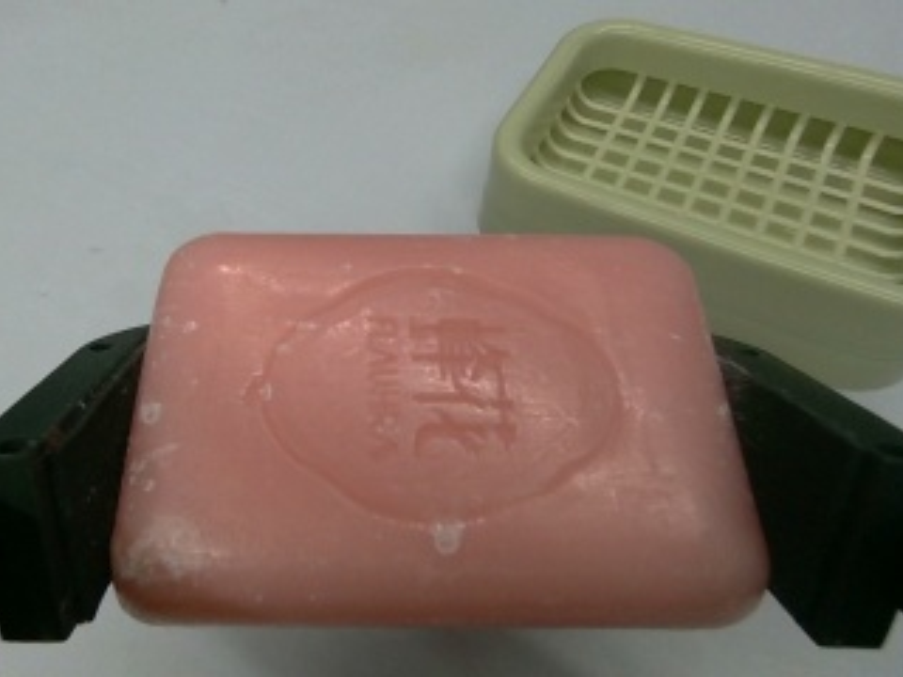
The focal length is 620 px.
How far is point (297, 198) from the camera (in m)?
0.21
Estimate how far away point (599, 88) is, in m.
0.21
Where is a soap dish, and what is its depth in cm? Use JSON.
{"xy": [768, 159], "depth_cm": 18.3}
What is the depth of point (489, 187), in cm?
18.2
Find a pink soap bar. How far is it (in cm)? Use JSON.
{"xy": [433, 449], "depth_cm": 6.9}
